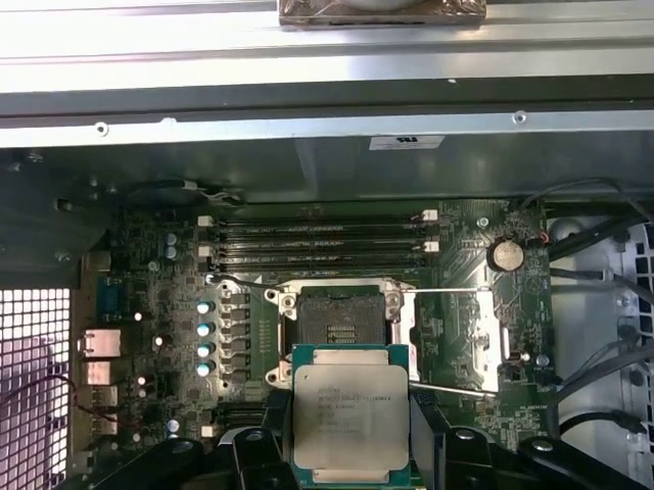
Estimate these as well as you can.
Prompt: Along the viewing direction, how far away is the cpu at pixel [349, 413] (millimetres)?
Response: Looks like 151 mm.

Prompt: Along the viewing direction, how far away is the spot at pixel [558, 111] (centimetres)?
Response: Looks like 13.1 cm.

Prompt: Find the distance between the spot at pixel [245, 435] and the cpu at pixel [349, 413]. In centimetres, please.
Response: Straight line: 5.1 cm.

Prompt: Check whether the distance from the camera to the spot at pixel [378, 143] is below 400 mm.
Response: yes

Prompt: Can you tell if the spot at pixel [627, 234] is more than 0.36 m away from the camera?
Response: no

